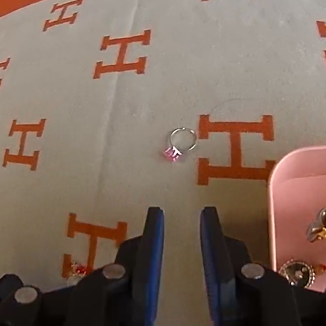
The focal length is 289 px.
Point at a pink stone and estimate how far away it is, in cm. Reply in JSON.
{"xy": [180, 143], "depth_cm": 17.9}
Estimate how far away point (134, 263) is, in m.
0.09
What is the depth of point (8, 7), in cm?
32.7
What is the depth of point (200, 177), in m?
0.17
